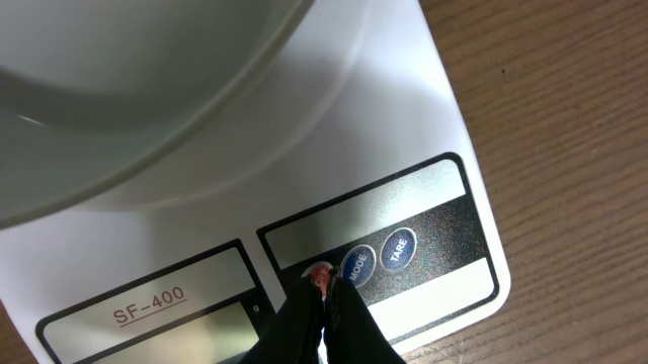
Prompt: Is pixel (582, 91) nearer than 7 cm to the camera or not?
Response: No.

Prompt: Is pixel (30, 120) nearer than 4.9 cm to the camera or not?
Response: No.

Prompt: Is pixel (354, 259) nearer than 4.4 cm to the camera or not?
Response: No.

